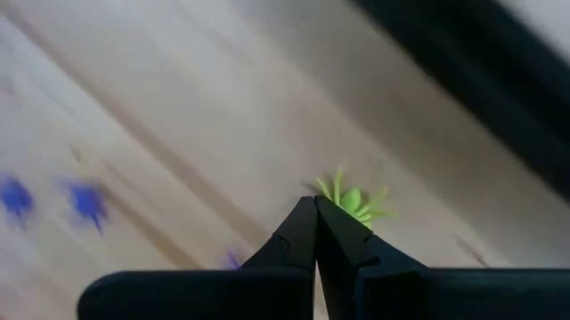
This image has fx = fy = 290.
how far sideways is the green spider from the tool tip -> 16 mm to the right
